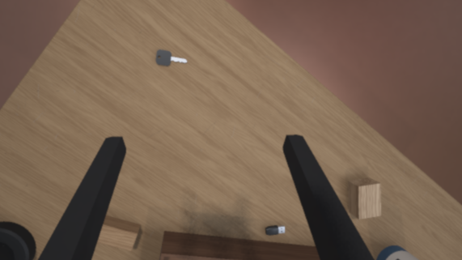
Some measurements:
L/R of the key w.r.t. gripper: left
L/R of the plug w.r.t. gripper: right
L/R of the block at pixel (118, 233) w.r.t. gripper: left
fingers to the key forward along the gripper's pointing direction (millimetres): 255
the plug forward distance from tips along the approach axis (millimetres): 107
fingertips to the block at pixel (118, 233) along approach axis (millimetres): 87
